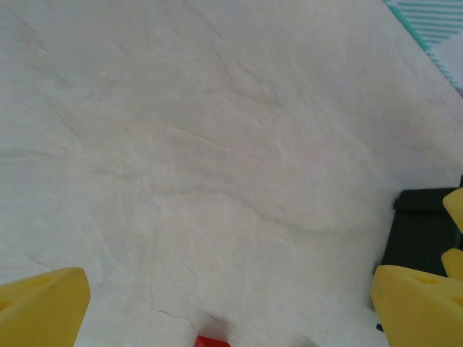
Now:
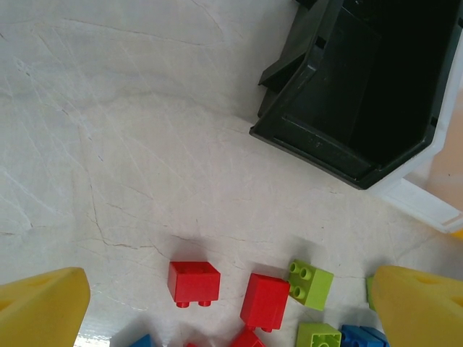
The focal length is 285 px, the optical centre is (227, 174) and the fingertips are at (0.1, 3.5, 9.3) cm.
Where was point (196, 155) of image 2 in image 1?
[239, 247]
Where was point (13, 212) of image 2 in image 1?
[92, 266]
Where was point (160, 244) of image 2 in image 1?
[193, 318]
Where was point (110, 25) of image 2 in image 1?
[201, 135]
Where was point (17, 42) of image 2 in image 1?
[135, 137]
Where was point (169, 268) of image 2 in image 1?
[196, 341]
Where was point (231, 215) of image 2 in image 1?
[255, 305]
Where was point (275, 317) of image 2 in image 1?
out of view
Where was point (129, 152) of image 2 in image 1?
[190, 235]
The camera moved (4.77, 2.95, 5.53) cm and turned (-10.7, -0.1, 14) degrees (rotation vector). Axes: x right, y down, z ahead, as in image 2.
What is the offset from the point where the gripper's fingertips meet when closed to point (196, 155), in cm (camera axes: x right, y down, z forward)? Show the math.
Match in image 1: (239, 247)
Lens distortion: small
With the camera's turn undone = (239, 247) rotated by (10.7, 0.1, -14) degrees = (250, 188)
Shift in x = 250 - 196 = 54 px
Pixels from centre = 250 - 227 = 23 px
Depth = (focal length * move right - pixels from centre * move ahead) / shift = (285 * 4.77 - 23 * 5.53) / 54 = (1359.45 - 127.19) / 54 = 1232.26 / 54 = 22.8 cm
Right of the camera = (x - centre x) * depth / focal length = (196 - 227) * 22.8 / 285 = -2.5 cm
Down from the camera = (y - centre y) * depth / focal length = (155 - 174) * 22.8 / 285 = -1.5 cm
Offset = (right, down, depth) - fingertips = (-2.5, -1.5, 22.8) - (0.1, 3.5, 9.3) = (-2.6, -5.0, 13.5) cm
If I closed now, would that point be between the fingertips? no
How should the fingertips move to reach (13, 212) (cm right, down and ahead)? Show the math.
Match in image 1: (92, 266)
Lens distortion: small
With the camera's turn undone = (92, 266) rotated by (10.7, 0.1, -14) degrees = (118, 238)
Shift in x = 118 - 13 = 105 px
Pixels from centre = 118 - 227 = -109 px
Depth = (focal length * move right - pixels from centre * move ahead) / shift = (285 * 4.77 - (-109) * 5.53) / 105 = (1359.45 - (-602.77)) / 105 = 1962.22 / 105 = 18.7 cm
Right of the camera ~ -14.2 cm
Down from the camera ~ 2.6 cm
Offset = (right, down, depth) - fingertips = (-14.2, 2.6, 18.7) - (0.1, 3.5, 9.3) = (-14.3, -0.9, 9.4) cm
If I closed now, would that point be between the fingertips? no
